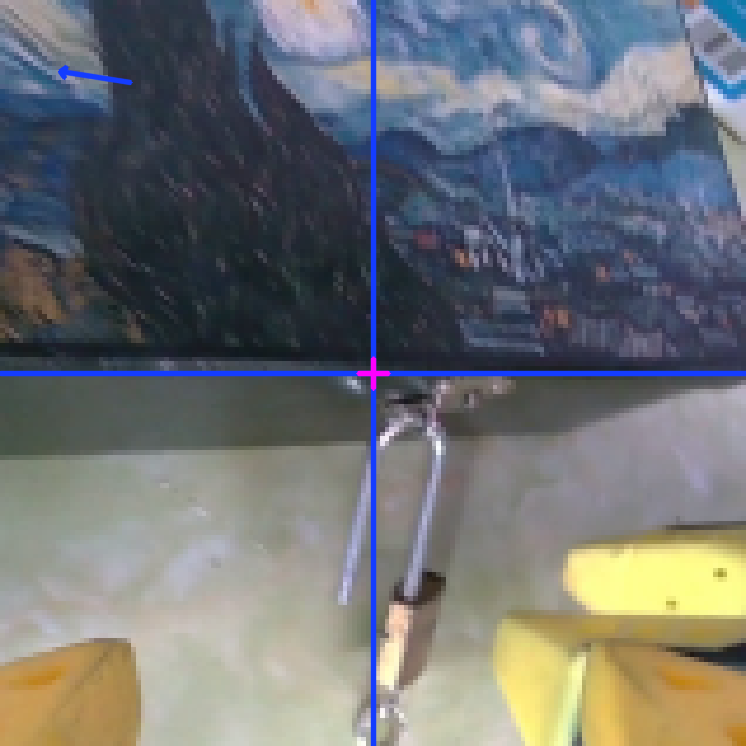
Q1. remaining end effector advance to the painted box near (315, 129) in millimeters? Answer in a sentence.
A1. Counting only the direction the gripper points, the painted box near (315, 129) is ahead of the jaw tips by 104 millimeters.

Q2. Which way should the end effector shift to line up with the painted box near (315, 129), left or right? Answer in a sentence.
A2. From the hand's current position, the painted box near (315, 129) is to the left.

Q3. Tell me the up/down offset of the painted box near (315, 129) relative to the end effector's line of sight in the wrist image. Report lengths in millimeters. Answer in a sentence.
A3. In the wrist view, the vertical jog that puts the tool tip in line with the painted box near (315, 129) is 43 millimeters up.

